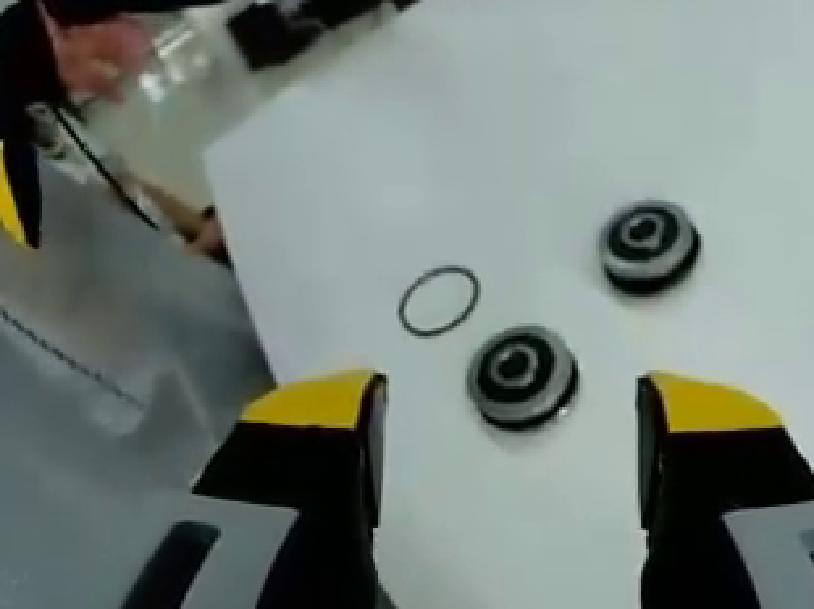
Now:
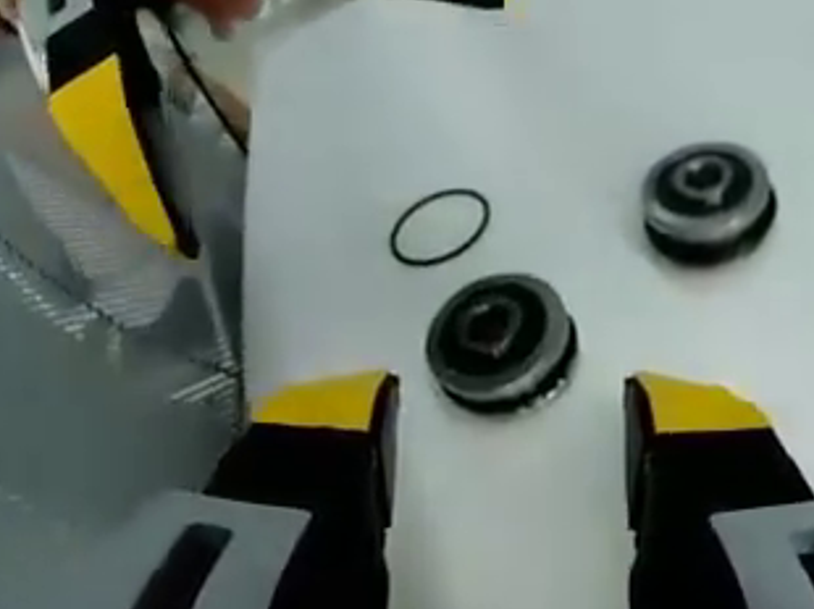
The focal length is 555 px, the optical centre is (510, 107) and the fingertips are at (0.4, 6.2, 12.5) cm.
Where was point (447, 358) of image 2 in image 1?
[486, 392]
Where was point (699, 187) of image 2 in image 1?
[641, 238]
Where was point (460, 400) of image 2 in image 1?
[497, 422]
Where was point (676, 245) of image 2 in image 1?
[631, 282]
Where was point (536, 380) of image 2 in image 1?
[556, 399]
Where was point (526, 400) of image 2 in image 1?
[550, 416]
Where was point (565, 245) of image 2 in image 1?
[545, 295]
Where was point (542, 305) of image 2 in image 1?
[548, 346]
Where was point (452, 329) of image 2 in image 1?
[486, 372]
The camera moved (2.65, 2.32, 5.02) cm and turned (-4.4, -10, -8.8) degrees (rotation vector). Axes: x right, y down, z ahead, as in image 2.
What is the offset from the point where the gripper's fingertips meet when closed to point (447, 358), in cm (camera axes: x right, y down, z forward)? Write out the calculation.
In image 1: (486, 392)
Lens distortion: significant, but it mostly cancels in the depth
Corrected for the turn = (486, 392) rotated by (4.4, 10, 8.8) degrees = (543, 341)
Parallax in x = 543 - 447 = 96 px
Pixels from centre = 543 - 510 = 33 px
Depth = (focal length * move right - pixels from centre * move ahead) / parallax = (555 * 2.65 - 33 * 5.02) / 96 = (1470.75 - 165.66) / 96 = 1305.09 / 96 = 13.6 cm
Right of the camera ~ -1.7 cm
Down from the camera ~ 6.6 cm
Offset = (right, down, depth) - fingertips = (-1.7, 6.6, 13.6) - (0.4, 6.2, 12.5) = (-2.1, 0.4, 1.1) cm
Between the fingers? maybe
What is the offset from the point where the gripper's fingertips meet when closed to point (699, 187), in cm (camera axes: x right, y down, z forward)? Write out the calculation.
In image 1: (641, 238)
Lens distortion: too large to triangulate
Estimated depth ~ 16.3 cm
Right of the camera ~ 5.8 cm
Down from the camera ~ 2.5 cm
Offset = (right, down, depth) - fingertips = (5.8, 2.5, 16.3) - (0.4, 6.2, 12.5) = (5.4, -3.7, 3.8) cm
Between the fingers? no
